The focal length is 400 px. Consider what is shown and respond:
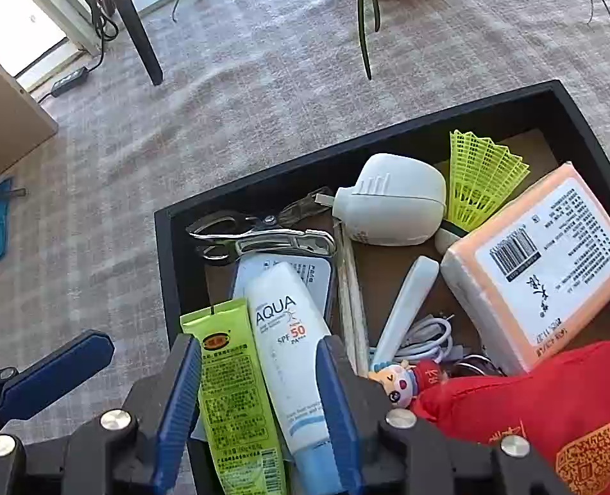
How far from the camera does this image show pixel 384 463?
0.071m

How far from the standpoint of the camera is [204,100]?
0.361m

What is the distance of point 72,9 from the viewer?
37.8 cm

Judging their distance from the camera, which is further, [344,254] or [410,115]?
[410,115]

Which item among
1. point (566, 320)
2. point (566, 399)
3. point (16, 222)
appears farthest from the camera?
point (16, 222)

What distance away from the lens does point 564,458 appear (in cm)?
13.3

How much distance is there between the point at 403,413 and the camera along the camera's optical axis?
0.084 meters

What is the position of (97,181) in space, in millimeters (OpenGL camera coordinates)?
(-213, 69, -366)

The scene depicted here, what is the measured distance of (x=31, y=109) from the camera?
1.224 ft

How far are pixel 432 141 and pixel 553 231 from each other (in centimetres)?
10.4

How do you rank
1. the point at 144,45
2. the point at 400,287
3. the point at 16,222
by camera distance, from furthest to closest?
1. the point at 16,222
2. the point at 144,45
3. the point at 400,287

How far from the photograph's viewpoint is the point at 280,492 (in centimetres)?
18.7

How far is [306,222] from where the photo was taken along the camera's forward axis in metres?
0.287

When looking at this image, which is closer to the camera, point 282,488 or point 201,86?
point 282,488

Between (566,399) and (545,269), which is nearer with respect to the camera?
(566,399)

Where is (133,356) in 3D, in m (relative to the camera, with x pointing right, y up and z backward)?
(-0.140, -0.092, -0.297)

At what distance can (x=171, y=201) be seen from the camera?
0.333 meters

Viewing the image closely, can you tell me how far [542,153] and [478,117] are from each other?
7.3cm

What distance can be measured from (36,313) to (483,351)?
407 mm

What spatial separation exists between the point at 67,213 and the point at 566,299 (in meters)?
0.442

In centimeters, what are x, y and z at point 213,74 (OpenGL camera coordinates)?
(-9.0, 17.7, -36.8)

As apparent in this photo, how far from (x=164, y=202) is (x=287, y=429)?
229 mm

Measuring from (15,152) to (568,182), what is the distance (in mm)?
592
